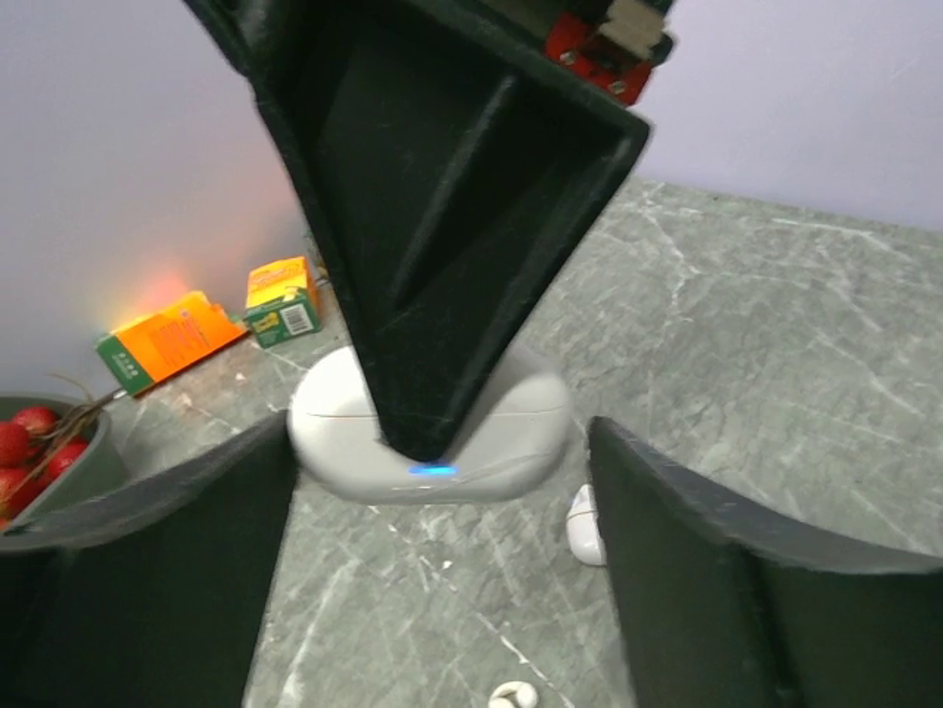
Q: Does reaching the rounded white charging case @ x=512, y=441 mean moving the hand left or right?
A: right
